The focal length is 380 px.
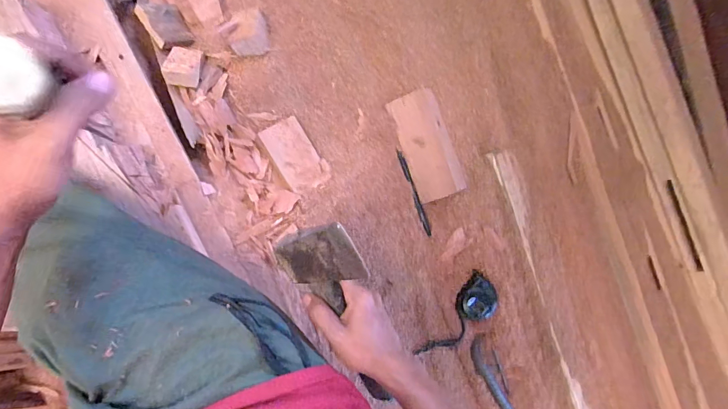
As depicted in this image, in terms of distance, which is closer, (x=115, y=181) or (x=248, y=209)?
(x=115, y=181)

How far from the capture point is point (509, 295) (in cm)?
64.7

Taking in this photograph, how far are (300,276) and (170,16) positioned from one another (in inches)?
18.28

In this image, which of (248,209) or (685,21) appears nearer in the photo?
(248,209)

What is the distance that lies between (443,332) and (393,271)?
13.3 centimetres

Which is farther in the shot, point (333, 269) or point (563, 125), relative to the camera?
point (563, 125)

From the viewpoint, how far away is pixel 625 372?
2.495 ft

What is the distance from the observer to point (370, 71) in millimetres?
633

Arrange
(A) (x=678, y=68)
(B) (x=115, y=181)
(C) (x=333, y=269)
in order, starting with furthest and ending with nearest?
1. (A) (x=678, y=68)
2. (B) (x=115, y=181)
3. (C) (x=333, y=269)

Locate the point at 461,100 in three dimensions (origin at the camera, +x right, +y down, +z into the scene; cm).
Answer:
(16.2, -17.1, 63.6)

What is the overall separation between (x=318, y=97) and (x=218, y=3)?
211 mm

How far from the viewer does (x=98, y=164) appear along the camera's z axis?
0.472 m

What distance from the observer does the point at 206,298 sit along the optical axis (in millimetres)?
391

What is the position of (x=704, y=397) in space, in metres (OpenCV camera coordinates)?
(0.665, 0.377, 0.751)

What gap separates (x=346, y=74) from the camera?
2.064ft

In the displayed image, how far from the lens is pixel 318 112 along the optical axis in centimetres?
61.0

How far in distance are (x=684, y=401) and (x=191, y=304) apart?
937mm

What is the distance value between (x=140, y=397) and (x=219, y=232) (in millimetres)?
248

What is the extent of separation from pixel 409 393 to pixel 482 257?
308mm

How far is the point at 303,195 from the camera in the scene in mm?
577

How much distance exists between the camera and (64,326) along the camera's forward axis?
0.356 metres

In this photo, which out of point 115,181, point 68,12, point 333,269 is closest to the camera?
point 333,269

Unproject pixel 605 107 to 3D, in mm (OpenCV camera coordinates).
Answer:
(471, -190, 751)
